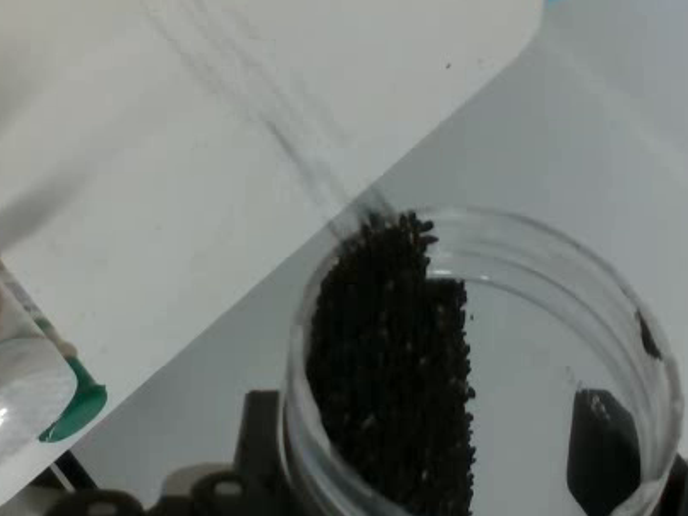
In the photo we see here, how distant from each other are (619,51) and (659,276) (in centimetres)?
25.1

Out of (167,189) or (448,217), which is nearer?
(448,217)

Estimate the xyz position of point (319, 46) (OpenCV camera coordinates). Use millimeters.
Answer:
(-14, -121, 597)

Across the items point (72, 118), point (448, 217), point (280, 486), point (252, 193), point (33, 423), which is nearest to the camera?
point (280, 486)

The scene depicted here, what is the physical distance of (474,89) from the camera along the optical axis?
2.793 feet

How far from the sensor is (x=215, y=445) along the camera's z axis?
121.8 cm

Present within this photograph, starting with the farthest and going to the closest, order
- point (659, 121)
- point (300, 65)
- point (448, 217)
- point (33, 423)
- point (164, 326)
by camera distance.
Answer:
point (659, 121) > point (164, 326) > point (300, 65) > point (33, 423) > point (448, 217)

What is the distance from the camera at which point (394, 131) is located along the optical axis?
796 mm

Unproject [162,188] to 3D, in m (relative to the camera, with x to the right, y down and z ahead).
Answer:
(-0.105, -0.040, 0.591)

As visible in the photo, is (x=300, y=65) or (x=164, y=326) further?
(x=164, y=326)

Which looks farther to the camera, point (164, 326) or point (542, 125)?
point (542, 125)

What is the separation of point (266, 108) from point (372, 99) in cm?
12.7

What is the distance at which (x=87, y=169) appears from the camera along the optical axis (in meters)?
0.516

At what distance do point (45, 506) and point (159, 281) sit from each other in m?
0.704

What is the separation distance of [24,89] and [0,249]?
0.378 feet

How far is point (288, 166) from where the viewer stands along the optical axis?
0.697 meters

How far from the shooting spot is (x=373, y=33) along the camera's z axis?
0.635 meters

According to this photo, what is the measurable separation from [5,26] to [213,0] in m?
0.116

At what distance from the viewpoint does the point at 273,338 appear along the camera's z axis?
122.7cm

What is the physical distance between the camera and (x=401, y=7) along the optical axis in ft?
2.084

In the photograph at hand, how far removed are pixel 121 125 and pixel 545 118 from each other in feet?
2.614

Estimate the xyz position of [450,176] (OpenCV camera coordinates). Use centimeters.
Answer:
(12.5, -9.6, 123.0)

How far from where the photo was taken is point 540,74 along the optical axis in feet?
4.039
